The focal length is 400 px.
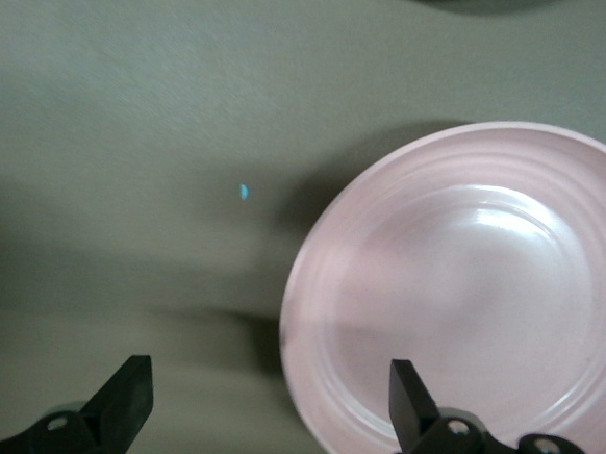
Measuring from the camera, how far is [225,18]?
183mm

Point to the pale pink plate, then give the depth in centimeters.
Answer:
(460, 297), 21.5 centimeters

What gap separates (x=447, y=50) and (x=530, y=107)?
51 millimetres

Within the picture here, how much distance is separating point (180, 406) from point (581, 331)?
0.740 feet

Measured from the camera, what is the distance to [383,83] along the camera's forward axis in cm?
19.2

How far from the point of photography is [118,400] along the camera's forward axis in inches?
4.78

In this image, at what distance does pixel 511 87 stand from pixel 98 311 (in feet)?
0.779

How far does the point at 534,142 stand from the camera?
188mm

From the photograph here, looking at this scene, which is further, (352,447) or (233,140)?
(352,447)

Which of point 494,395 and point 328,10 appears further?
point 494,395

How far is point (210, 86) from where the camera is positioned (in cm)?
18.9

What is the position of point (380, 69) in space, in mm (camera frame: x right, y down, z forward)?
(37, -75, 191)

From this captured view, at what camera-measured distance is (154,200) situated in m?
0.199

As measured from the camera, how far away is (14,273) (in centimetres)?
20.3

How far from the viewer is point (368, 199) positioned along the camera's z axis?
0.633 ft

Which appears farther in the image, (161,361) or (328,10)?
(161,361)

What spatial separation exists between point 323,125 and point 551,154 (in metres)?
0.109

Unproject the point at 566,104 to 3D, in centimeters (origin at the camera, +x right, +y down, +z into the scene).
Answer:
(13.0, -6.0, 19.9)
